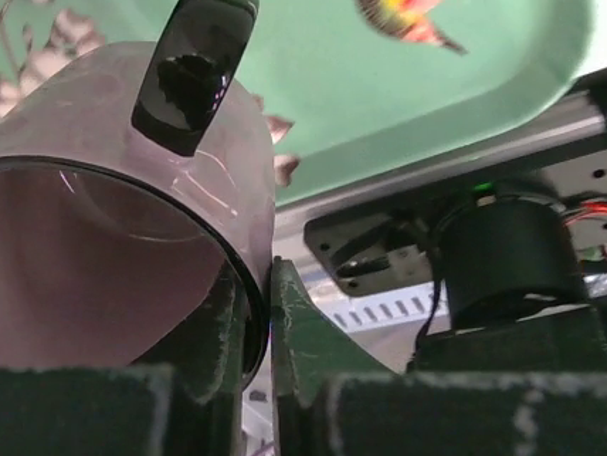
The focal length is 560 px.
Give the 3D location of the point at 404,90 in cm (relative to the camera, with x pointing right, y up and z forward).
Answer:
(4.3, 5.9, 23.9)

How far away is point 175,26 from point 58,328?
9.9cm

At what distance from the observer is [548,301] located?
23.9 centimetres

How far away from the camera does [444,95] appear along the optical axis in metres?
0.241

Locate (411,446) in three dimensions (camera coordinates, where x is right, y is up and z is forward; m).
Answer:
(0.006, -0.012, 0.032)

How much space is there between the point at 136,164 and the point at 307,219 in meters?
0.209

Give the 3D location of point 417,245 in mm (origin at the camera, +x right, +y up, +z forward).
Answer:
(64, -9, 318)

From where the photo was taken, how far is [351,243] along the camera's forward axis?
0.325 metres

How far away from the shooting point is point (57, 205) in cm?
16.5

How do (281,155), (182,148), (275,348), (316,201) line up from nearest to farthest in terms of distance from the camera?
(275,348)
(182,148)
(281,155)
(316,201)

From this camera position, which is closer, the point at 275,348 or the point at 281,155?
the point at 275,348

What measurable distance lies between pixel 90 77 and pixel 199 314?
0.065 metres

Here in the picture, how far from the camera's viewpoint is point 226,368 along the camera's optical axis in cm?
7.6

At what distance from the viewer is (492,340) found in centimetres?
21.1

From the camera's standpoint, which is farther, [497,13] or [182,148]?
[497,13]

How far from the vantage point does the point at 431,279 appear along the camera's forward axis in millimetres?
342

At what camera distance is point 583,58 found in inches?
8.12

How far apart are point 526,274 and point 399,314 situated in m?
0.143

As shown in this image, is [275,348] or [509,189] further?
[509,189]

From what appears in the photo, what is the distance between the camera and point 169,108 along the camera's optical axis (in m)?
0.104

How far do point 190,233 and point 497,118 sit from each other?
138 mm

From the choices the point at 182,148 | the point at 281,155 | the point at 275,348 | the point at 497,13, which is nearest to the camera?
the point at 275,348

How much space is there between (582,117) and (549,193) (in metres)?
0.042
